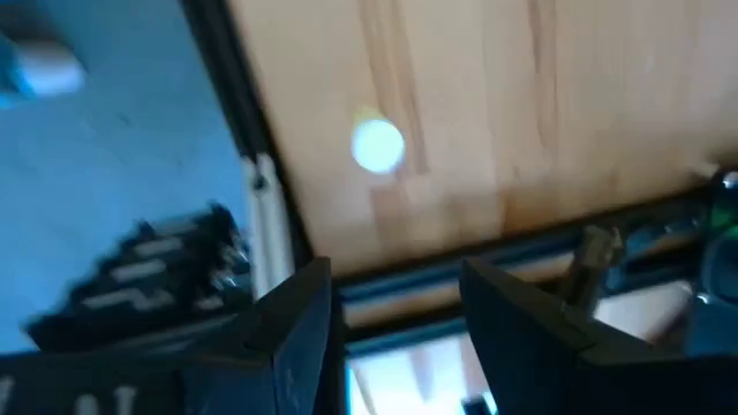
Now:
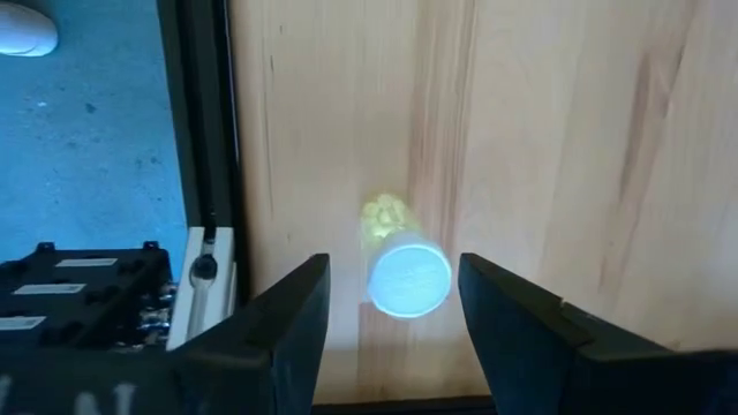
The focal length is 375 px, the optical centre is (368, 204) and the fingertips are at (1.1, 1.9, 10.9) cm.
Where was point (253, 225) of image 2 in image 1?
[282, 152]
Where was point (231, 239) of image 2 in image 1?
[270, 161]
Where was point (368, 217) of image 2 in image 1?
[357, 122]
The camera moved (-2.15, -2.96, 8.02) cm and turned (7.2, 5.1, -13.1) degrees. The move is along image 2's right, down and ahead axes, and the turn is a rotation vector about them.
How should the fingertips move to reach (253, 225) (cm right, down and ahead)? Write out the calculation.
Match in image 1: (282, 152)
Lens distortion: small
Without the rotation = (282, 152) rotated by (-7.2, -5.1, 13.1) degrees = (257, 176)
Shift in y = 176 - 225 = -49 px
Pixels from centre = 176 - 204 = -28 px
Depth = (focal length * move down - pixels from centre * move ahead) / shift = (375 * (-2.96) - (-28) * 8.02) / (-49) = (-1110 - (-224.56)) / (-49) = -885.44 / (-49) = 18.1 cm
Right of the camera = (x - centre x) * depth / focal length = (253 - 368) * 18.1 / 375 = -5.6 cm
Down from the camera = (y - centre y) * depth / focal length = (225 - 204) * 18.1 / 375 = 1.0 cm
From the fingertips = (right, down, depth) - fingertips = (-5.6, 1.0, 18.1) - (1.1, 1.9, 10.9) = (-6.7, -0.9, 7.2) cm
Between the fingers? no
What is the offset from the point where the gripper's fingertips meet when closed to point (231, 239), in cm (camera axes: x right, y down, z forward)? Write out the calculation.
Match in image 1: (270, 161)
Lens distortion: small
Without the rotation = (270, 161) rotated by (-7.2, -5.1, 13.1) degrees = (242, 182)
Shift in y = 182 - 239 = -57 px
Pixels from centre = 182 - 204 = -22 px
Depth = (focal length * move down - pixels from centre * move ahead) / shift = (375 * (-2.96) - (-22) * 8.02) / (-57) = (-1110 - (-176.44)) / (-57) = -933.56 / (-57) = 16.4 cm
Right of the camera = (x - centre x) * depth / focal length = (231 - 368) * 16.4 / 375 = -6.0 cm
Down from the camera = (y - centre y) * depth / focal length = (239 - 204) * 16.4 / 375 = 1.5 cm
From the fingertips = (right, down, depth) - fingertips = (-6.0, 1.5, 16.4) - (1.1, 1.9, 10.9) = (-7.1, -0.4, 5.5) cm
Between the fingers? no
